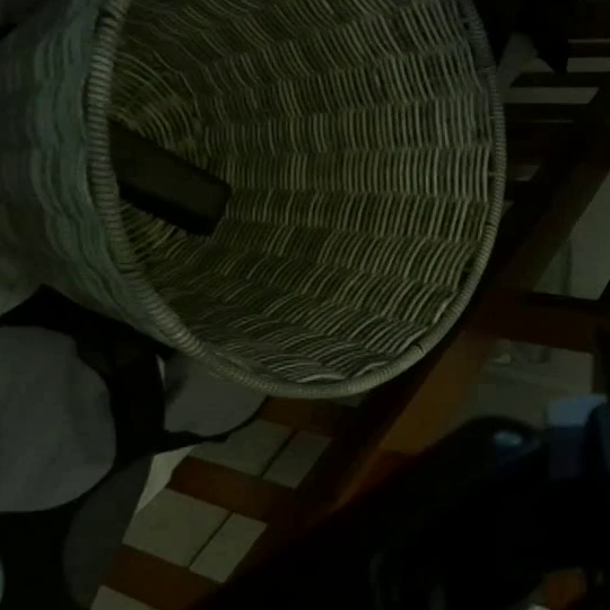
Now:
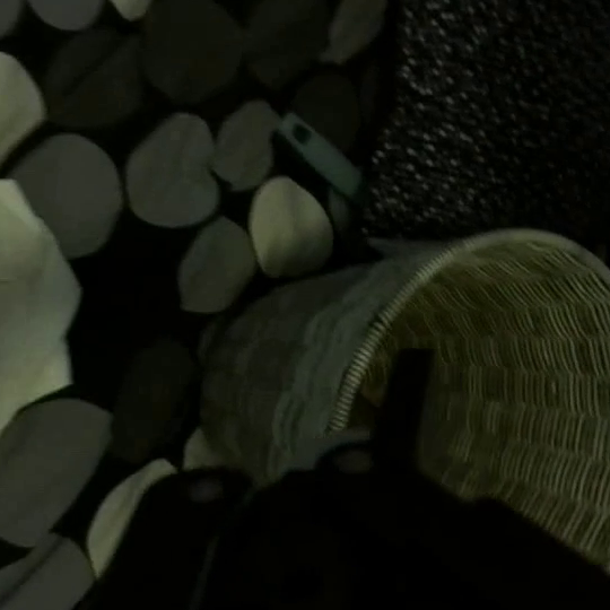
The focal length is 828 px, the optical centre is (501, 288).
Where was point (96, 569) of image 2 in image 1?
out of view
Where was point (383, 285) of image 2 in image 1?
out of view
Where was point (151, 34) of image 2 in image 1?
out of view
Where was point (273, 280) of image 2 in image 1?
out of view
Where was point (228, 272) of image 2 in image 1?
out of view
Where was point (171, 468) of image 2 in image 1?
out of view
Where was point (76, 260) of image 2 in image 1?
out of view
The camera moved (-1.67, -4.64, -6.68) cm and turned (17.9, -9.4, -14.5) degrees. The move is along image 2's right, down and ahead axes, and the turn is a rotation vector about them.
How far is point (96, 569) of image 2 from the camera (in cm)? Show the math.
Match in image 1: out of view, so can't triangulate
Depth by eye ≈ 58.6 cm
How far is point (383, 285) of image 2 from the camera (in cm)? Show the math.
Match in image 1: out of view, so can't triangulate
Depth by eye ≈ 48.9 cm
